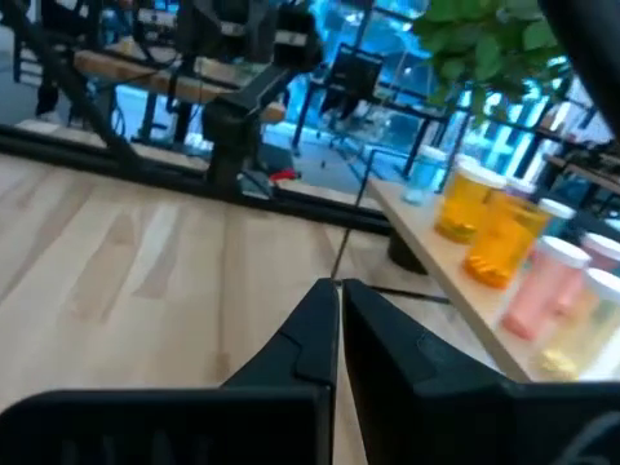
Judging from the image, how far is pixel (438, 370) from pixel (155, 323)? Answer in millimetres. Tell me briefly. The straight-line distance between pixel (438, 370) and pixel (155, 323) is 369 mm.
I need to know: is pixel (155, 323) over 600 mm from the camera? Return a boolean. false
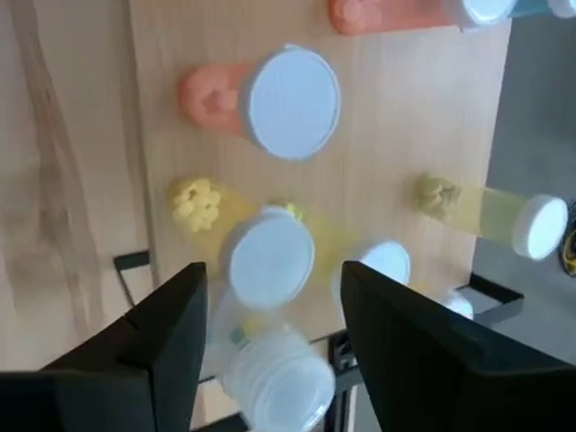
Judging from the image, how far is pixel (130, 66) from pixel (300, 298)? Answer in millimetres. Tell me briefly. The straight-line distance between pixel (130, 66) and pixel (300, 298) is 127 mm.
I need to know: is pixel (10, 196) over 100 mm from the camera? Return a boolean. true
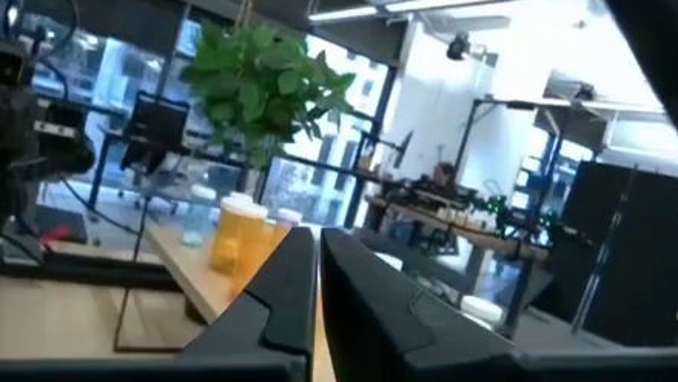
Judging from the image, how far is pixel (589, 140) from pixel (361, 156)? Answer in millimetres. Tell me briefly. The straight-line distance between pixel (589, 140) and pixel (361, 156) is 2126 mm.
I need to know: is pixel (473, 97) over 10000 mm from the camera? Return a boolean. false
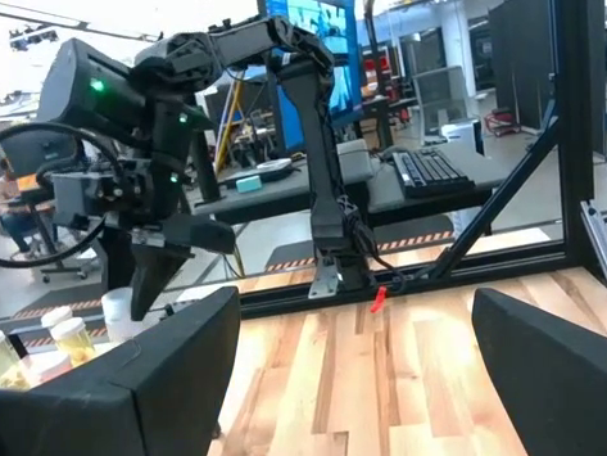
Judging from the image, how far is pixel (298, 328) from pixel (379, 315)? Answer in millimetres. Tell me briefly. The straight-line distance between pixel (298, 328) and pixel (379, 315) is 132 mm.
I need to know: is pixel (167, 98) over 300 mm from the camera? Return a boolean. true
